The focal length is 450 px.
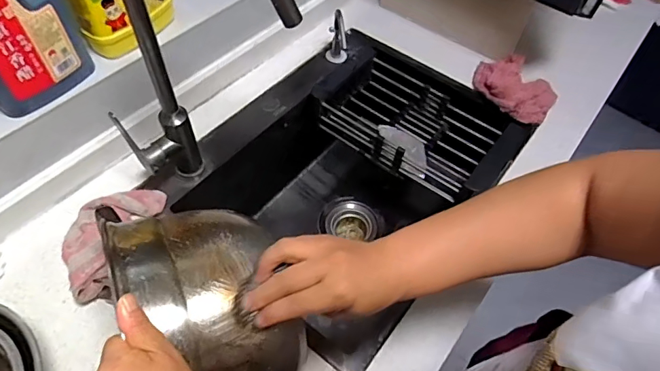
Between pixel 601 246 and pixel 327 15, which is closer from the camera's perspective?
pixel 601 246

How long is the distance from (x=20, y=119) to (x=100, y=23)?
0.553ft

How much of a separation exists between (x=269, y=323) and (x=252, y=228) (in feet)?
0.385

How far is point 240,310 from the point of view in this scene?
381 mm

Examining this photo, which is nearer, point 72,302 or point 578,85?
point 72,302

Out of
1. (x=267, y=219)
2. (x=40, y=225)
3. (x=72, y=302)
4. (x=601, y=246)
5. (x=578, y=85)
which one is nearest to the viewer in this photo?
(x=601, y=246)

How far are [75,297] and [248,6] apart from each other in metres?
0.560

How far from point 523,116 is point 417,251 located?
531 millimetres

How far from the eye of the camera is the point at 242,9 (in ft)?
2.729

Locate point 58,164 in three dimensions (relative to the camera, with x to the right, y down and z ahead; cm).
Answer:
(-40.4, -3.1, 67.5)

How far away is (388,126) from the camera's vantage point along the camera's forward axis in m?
0.905

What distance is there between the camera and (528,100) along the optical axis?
32.07 inches

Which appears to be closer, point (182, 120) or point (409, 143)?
point (182, 120)

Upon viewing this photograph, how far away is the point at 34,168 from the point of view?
26.74 inches

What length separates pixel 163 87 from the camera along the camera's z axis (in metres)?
0.600

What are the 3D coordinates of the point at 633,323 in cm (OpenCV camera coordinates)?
(16.8, 7.6, 25.1)

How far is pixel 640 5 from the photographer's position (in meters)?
1.025

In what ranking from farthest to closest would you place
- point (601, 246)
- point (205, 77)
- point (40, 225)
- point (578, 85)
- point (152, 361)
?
1. point (578, 85)
2. point (205, 77)
3. point (40, 225)
4. point (601, 246)
5. point (152, 361)

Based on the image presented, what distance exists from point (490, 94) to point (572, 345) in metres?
0.658

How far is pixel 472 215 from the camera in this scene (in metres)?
0.413

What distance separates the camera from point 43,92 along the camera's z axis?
0.608 metres

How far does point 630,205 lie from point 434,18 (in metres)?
0.745

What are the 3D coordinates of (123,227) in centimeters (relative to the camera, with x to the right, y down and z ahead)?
(-20.2, 4.2, 44.5)
